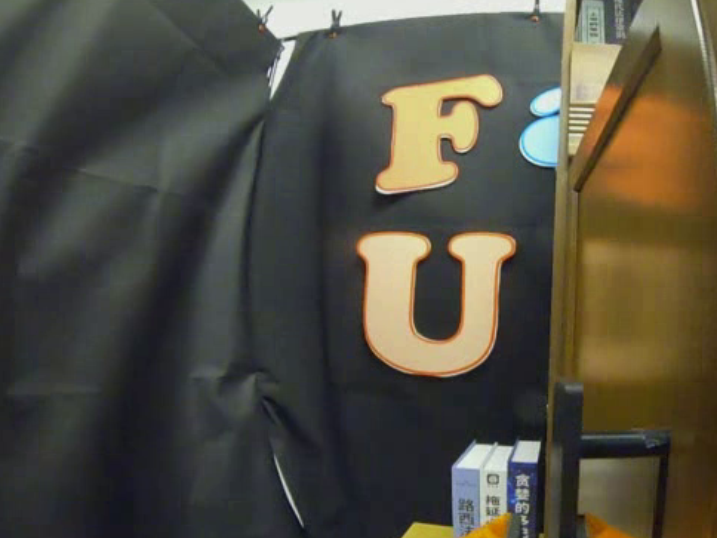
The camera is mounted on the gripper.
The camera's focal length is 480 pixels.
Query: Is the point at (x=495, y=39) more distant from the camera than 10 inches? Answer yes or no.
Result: Yes.
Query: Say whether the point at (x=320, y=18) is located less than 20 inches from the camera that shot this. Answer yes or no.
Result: No.
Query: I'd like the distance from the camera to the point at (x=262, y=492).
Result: 31.9 inches.
